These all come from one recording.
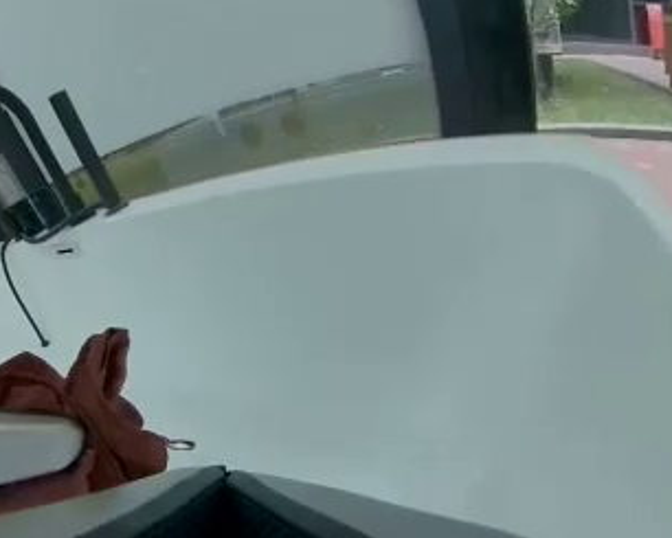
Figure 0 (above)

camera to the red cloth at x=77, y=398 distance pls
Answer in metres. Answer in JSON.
{"estimate_m": 0.124}
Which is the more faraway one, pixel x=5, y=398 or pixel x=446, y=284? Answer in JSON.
{"estimate": "pixel x=446, y=284"}
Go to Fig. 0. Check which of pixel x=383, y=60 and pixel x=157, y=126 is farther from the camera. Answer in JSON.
{"estimate": "pixel x=157, y=126"}
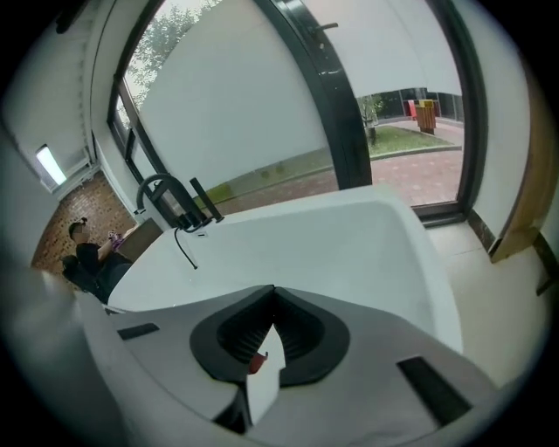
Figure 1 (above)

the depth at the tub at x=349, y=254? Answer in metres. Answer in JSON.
{"estimate_m": 0.311}
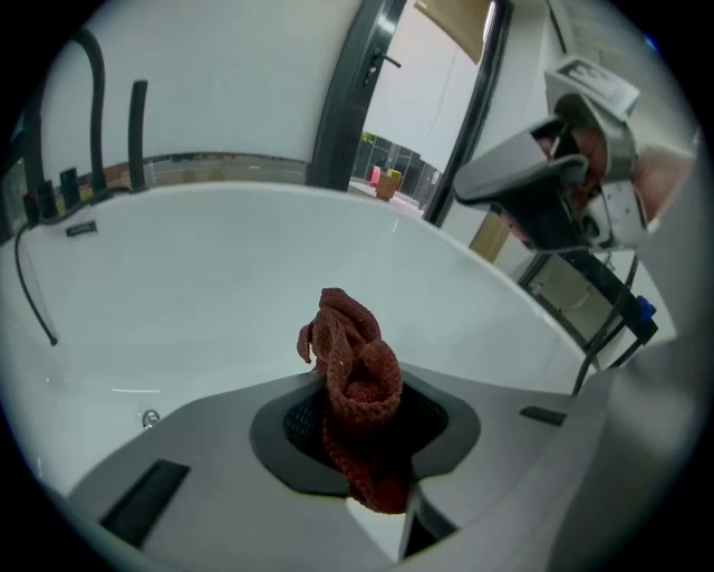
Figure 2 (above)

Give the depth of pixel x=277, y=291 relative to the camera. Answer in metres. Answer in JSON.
{"estimate_m": 0.337}
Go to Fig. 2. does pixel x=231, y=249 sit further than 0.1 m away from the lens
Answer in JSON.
{"estimate": true}
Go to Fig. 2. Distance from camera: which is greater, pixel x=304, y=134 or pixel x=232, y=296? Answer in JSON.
{"estimate": "pixel x=304, y=134"}
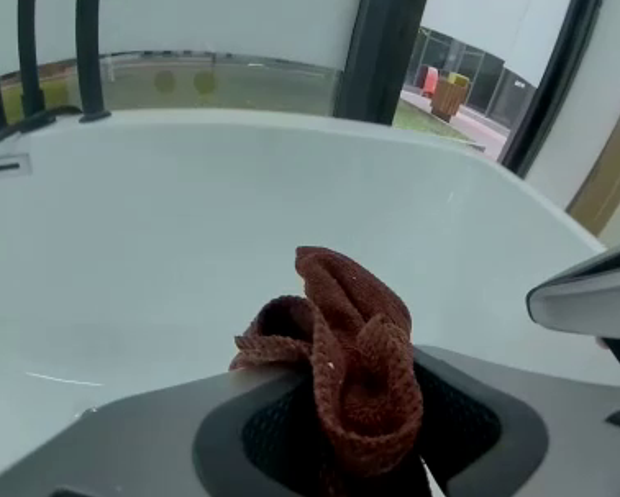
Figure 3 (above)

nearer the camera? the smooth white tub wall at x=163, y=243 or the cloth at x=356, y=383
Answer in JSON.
{"estimate": "cloth"}
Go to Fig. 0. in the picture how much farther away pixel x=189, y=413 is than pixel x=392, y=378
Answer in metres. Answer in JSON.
{"estimate_m": 0.167}
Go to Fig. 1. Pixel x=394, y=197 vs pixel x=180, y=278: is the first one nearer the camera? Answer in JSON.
{"estimate": true}
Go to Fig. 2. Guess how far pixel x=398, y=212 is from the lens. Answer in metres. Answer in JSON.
{"estimate_m": 0.378}
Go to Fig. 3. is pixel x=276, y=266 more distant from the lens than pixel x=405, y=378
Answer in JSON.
{"estimate": true}
